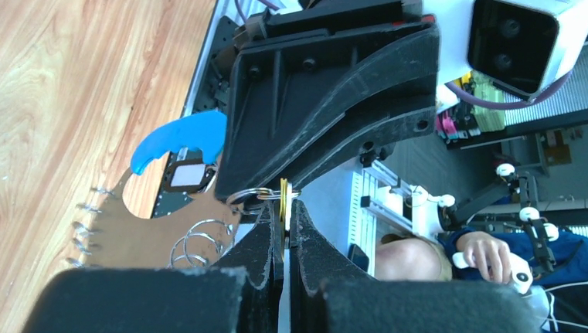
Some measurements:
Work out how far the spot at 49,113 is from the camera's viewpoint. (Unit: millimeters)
376 millimeters
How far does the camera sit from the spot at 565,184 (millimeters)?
3934 millimeters
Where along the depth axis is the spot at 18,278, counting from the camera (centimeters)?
33.2 centimeters
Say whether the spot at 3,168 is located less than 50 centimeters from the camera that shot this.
Yes
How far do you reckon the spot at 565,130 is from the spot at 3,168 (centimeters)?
537.3 centimeters
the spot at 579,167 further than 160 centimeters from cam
Yes
